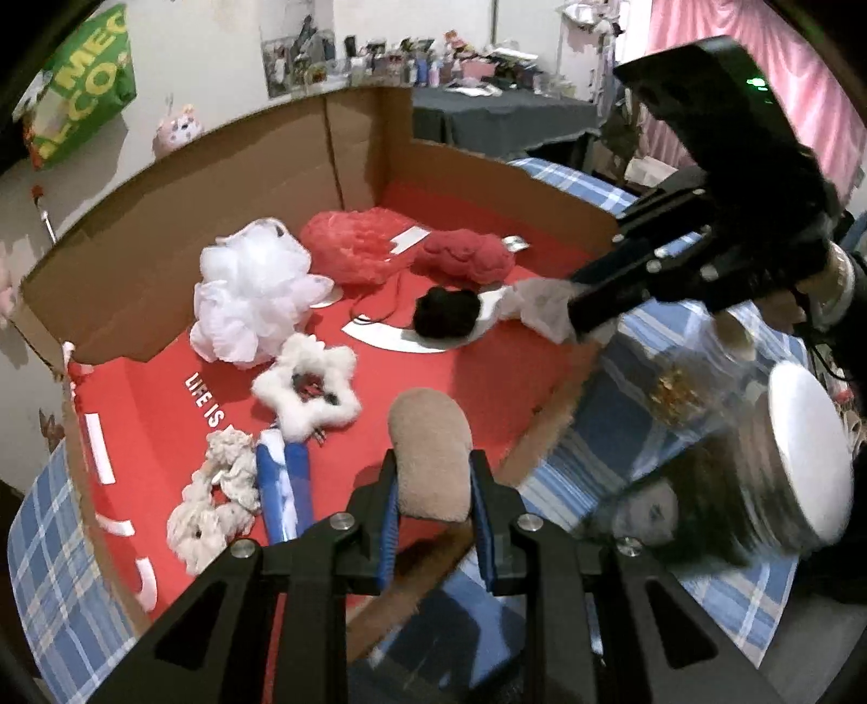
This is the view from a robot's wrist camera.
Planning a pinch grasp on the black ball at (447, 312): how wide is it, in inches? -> 1.6 in
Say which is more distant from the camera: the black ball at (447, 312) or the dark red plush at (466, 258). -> the dark red plush
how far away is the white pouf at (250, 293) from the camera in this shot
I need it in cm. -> 16.2 cm
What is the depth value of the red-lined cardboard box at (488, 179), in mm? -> 243 mm
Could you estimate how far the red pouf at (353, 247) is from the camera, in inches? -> 8.3 in
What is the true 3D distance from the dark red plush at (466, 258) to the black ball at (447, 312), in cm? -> 5.9 cm
